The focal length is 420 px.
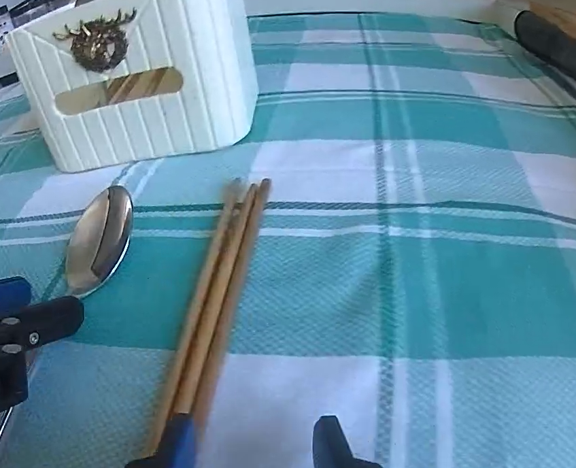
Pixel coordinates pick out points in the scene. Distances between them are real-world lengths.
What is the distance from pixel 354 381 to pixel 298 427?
0.089ft

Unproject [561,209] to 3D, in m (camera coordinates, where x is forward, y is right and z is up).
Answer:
(0.212, 0.163, 0.023)

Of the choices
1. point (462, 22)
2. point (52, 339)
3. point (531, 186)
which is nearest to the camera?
point (52, 339)

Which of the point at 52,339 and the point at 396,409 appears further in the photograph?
the point at 52,339

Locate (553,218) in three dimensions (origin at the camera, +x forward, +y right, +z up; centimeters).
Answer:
(20.6, 15.3, 1.6)

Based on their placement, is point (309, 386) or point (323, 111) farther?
point (323, 111)

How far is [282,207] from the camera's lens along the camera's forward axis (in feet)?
0.743

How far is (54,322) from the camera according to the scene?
0.522 feet

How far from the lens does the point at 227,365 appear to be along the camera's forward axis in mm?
153

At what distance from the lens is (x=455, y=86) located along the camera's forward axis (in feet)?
1.171

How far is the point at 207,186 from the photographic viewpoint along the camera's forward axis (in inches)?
9.87

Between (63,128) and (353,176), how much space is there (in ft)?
0.669

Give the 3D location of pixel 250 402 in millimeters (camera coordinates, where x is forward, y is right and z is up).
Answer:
(141, -13, -60)

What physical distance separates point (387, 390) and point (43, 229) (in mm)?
228

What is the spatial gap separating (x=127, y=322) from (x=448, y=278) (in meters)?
0.146

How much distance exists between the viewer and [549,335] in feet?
0.490

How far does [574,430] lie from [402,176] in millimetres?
168

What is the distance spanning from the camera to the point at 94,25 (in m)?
0.218

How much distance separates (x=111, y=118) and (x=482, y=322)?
25.5 centimetres

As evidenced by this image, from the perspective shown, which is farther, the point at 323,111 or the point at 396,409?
the point at 323,111

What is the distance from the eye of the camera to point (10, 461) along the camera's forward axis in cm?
12.0

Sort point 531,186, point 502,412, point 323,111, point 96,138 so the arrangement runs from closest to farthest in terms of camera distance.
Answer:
1. point 502,412
2. point 531,186
3. point 96,138
4. point 323,111

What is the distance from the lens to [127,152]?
0.283 meters
